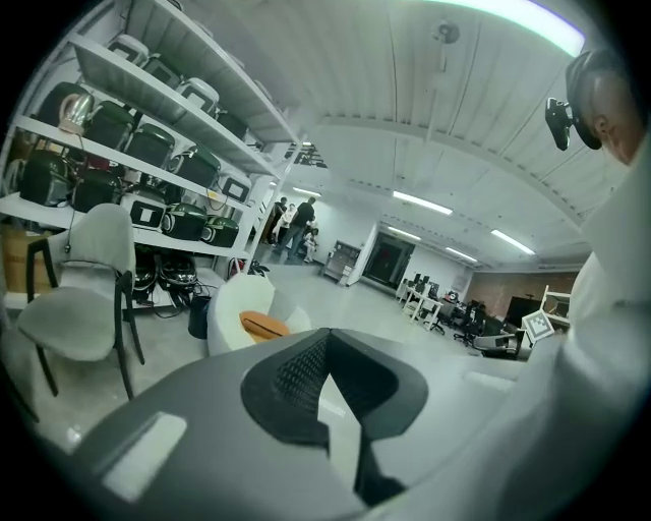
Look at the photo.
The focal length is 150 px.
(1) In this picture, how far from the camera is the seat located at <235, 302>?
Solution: 89 cm
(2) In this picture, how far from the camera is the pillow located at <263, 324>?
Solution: 91 cm
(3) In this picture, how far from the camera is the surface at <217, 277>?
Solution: 154 cm
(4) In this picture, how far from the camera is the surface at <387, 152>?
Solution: 228 cm
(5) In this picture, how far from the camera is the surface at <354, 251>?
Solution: 485 cm
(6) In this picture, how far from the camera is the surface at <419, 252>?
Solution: 530 cm
